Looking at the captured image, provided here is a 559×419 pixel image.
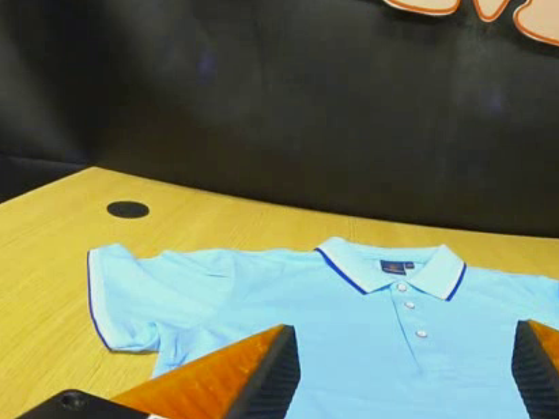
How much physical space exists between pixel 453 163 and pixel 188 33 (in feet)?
1.38

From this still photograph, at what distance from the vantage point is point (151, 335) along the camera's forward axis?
0.29m

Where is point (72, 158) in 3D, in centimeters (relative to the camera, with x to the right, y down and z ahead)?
(-33.8, -7.5, 64.1)

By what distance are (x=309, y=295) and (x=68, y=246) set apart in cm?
24.0

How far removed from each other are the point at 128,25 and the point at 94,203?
0.909 feet

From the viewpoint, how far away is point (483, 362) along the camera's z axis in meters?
0.28

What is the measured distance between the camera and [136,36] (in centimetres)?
55.0

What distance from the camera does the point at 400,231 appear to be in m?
0.57

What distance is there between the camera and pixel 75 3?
1.752 feet

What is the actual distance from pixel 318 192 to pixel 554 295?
346 mm

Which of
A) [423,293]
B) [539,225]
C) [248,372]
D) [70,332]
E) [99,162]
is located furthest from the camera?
[99,162]

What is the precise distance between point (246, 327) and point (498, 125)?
0.44 meters

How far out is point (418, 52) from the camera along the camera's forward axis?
0.51 meters

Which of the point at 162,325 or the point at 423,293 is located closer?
the point at 162,325

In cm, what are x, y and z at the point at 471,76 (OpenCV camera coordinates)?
(24.8, -19.8, 50.6)

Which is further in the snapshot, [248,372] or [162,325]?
[162,325]

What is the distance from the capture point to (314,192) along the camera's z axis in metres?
0.61

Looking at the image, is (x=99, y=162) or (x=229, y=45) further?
(x=99, y=162)

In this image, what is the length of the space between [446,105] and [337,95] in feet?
0.48

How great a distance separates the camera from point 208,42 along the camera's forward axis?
1.784 feet

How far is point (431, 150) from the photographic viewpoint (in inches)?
21.88

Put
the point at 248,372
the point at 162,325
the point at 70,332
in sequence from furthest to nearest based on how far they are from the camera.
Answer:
the point at 162,325
the point at 70,332
the point at 248,372

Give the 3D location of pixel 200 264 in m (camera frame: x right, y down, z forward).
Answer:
(-0.079, 0.062, 0.422)
